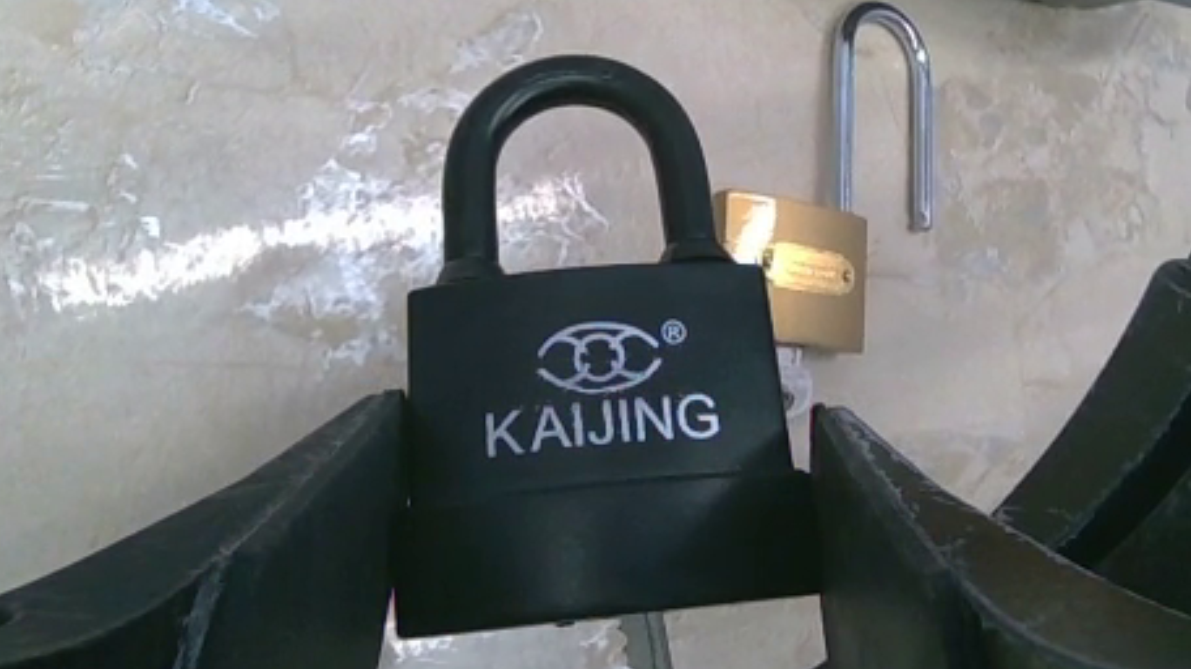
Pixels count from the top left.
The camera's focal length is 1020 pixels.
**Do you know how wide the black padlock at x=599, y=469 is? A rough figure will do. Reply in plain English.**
That'd be about 5 centimetres.

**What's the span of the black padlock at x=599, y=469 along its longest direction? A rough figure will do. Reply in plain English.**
Looks like 8 centimetres.

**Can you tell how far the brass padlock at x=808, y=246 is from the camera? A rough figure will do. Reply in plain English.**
Close to 32 centimetres.

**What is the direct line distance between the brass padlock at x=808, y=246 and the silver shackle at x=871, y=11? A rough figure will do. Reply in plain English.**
About 10 centimetres apart.

